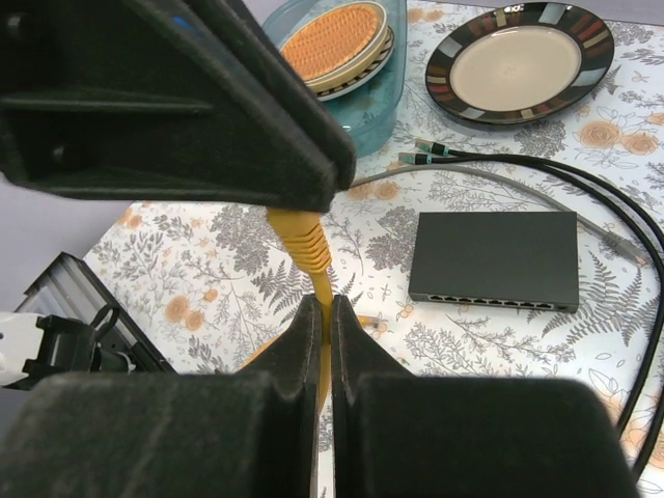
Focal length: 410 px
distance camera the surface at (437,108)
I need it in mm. 568
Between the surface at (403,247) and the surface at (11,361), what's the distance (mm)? 422
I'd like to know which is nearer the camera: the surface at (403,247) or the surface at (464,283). surface at (464,283)
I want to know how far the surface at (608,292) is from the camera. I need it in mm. 383
